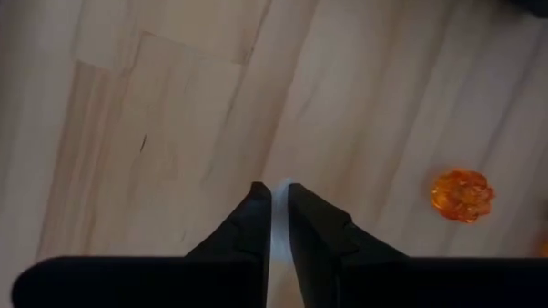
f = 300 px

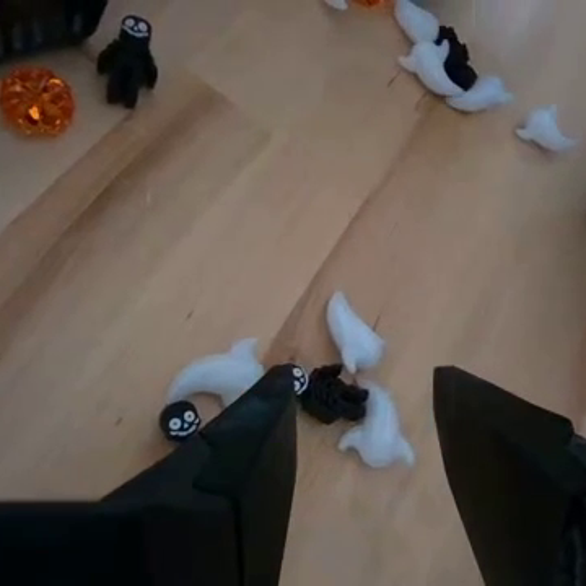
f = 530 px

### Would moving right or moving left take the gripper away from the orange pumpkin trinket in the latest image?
Right.

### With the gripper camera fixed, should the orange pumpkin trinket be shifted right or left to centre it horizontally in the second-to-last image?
Left.

